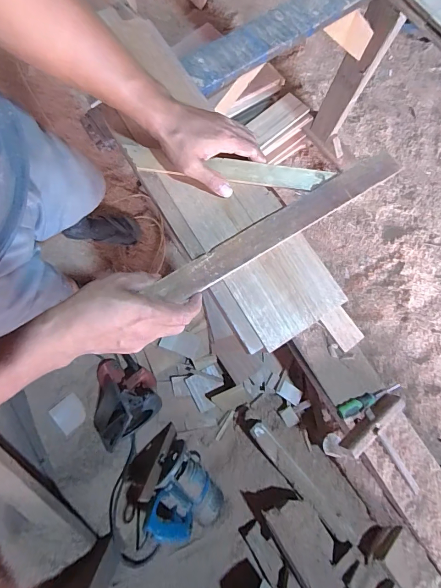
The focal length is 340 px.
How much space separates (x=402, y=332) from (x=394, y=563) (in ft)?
2.142

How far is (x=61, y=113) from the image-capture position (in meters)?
1.334

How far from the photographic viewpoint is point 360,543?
0.982 m

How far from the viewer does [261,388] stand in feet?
3.874

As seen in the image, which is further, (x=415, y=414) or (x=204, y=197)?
(x=415, y=414)

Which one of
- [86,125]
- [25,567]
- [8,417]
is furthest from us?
[8,417]

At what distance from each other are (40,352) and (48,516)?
2.512 ft

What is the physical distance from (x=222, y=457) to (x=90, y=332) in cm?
94.2

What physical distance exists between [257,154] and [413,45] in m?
1.591

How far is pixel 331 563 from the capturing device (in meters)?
0.943

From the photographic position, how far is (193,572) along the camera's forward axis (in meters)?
1.044

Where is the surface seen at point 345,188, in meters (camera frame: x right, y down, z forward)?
(0.172, -0.150, 0.466)

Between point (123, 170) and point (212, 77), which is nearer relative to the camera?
point (212, 77)

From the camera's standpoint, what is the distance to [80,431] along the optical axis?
1142 millimetres

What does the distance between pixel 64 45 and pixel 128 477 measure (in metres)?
1.115

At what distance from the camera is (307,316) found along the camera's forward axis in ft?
1.484

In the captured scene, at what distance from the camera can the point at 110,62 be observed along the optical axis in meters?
0.338

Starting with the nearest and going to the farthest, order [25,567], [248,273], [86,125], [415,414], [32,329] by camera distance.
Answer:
[32,329]
[248,273]
[86,125]
[25,567]
[415,414]

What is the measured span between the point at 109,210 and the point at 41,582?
106.4 cm

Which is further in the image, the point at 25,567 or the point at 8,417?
the point at 8,417

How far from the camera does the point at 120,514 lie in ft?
3.496

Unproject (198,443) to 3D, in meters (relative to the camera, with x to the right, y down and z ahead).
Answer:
(-0.074, 0.467, 1.191)

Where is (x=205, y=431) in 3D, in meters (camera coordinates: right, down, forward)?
(-0.054, 0.432, 1.200)
